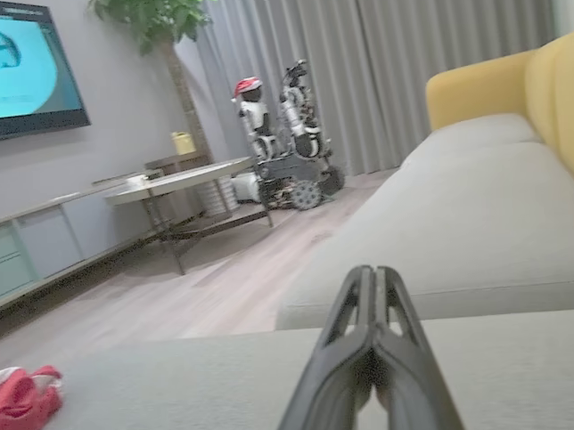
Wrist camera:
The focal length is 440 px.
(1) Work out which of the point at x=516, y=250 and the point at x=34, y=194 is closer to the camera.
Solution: the point at x=516, y=250
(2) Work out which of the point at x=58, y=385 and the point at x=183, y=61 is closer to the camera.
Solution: the point at x=58, y=385
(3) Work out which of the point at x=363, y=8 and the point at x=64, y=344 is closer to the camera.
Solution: the point at x=64, y=344
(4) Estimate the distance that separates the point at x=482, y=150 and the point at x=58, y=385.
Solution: 1.3 m
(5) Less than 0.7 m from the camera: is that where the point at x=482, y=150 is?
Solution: no
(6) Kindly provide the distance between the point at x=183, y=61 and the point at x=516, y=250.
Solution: 3.8 m
